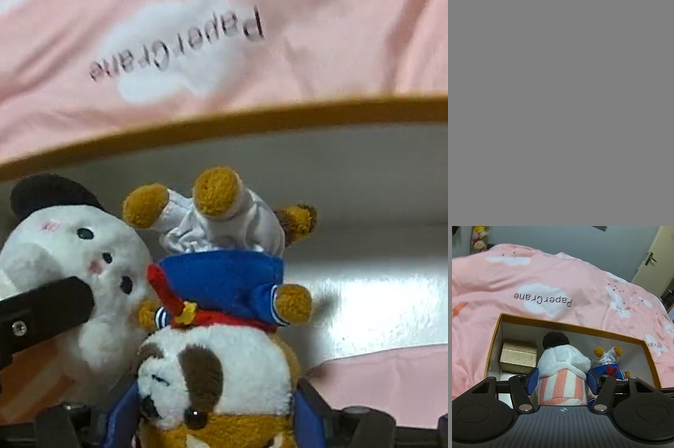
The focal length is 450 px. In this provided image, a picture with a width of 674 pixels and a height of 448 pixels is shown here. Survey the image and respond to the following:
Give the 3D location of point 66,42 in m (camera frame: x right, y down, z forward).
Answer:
(-0.157, -0.187, 0.419)

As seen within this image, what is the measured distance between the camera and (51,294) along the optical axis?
0.524 feet

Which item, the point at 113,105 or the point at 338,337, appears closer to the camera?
the point at 338,337

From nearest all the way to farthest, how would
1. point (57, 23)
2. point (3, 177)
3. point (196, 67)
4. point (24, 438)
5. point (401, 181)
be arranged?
point (24, 438) → point (401, 181) → point (3, 177) → point (196, 67) → point (57, 23)

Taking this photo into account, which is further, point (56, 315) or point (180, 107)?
point (180, 107)

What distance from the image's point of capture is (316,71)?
1.031 ft

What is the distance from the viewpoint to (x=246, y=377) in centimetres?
12.4

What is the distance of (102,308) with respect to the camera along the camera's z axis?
0.178 meters

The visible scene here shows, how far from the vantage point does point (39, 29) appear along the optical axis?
425 millimetres

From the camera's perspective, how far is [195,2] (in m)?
0.358

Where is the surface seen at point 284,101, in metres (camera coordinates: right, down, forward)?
(0.045, -0.092, 0.328)

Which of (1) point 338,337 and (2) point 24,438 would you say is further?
(1) point 338,337

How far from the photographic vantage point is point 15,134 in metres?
0.394

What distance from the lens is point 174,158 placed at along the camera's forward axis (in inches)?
8.70

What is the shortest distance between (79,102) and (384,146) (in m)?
0.289

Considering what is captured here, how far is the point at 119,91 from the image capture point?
38.5cm

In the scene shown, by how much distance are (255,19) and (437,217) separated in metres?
0.208

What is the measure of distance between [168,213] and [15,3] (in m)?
0.428

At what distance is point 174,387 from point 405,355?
0.354 ft

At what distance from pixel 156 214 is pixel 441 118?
122 mm

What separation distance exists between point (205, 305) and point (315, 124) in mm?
97

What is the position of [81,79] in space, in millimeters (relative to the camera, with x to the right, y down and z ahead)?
(-134, -141, 405)

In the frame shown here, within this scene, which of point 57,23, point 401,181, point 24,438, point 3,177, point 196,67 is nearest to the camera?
point 24,438
